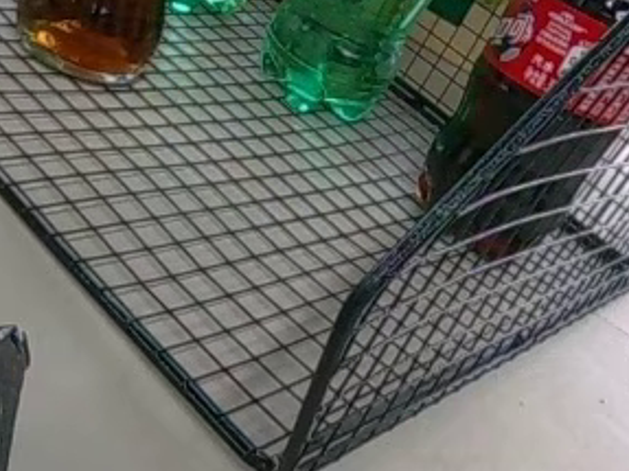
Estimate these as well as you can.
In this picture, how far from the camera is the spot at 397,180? 14.8 inches
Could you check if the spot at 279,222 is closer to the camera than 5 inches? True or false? false
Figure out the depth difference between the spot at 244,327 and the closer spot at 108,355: 1.3 inches
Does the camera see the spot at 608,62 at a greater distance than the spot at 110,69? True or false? false
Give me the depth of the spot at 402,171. 15.1 inches
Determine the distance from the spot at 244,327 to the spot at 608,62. 4.4 inches
